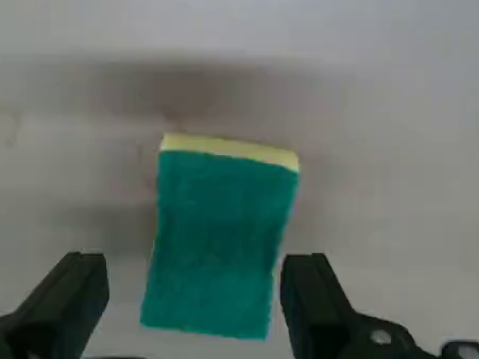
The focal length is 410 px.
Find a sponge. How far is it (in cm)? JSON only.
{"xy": [226, 192], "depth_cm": 19.1}
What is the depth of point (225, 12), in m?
0.200
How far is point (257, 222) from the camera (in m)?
0.196
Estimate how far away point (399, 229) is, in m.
0.234
